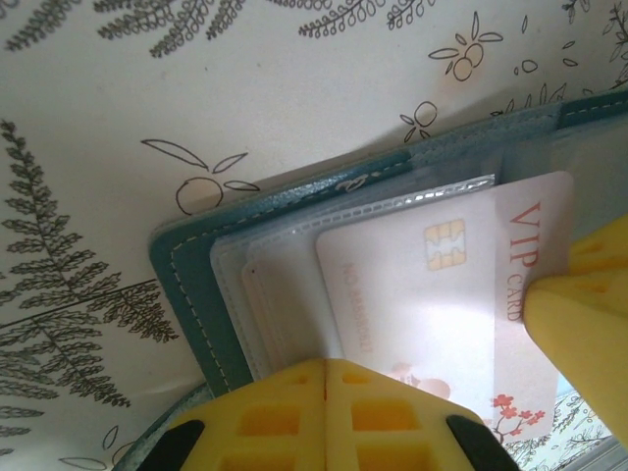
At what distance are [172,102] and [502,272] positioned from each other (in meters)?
0.07

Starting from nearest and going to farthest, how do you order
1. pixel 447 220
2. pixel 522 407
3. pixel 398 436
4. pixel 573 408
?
1. pixel 398 436
2. pixel 447 220
3. pixel 522 407
4. pixel 573 408

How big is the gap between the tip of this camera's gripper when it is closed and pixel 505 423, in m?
0.06

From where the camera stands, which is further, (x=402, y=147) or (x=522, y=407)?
(x=522, y=407)

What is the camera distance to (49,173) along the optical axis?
0.06 m

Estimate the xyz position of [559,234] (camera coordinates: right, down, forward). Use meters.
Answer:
(0.052, 0.000, 0.081)

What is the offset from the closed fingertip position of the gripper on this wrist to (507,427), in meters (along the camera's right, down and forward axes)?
(0.054, 0.022, 0.017)

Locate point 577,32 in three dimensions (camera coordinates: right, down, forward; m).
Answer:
(0.064, -0.050, 0.093)

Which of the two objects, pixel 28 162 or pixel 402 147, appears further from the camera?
pixel 402 147

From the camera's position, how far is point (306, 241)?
0.08 metres

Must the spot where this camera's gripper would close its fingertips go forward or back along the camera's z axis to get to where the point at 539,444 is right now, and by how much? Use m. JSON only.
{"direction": "forward", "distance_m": 0.090}

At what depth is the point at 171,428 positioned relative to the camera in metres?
0.06

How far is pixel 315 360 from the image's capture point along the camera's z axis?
0.286 feet

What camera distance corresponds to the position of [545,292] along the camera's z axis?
0.08m

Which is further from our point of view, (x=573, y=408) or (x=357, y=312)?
(x=573, y=408)

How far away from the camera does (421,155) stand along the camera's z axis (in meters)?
0.09

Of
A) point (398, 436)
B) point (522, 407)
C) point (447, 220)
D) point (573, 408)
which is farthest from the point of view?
point (573, 408)

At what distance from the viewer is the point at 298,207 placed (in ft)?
0.26

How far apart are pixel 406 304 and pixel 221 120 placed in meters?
0.06

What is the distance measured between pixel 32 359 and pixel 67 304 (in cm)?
1.3

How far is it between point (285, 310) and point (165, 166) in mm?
37

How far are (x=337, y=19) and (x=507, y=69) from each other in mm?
46

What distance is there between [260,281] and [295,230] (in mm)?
13

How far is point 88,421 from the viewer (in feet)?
0.27

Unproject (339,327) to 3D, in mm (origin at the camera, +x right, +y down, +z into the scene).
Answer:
(5, 20, 85)

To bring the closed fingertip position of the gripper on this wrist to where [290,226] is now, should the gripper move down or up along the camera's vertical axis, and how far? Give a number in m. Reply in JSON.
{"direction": "up", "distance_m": 0.036}

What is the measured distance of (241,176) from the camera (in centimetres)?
7.5
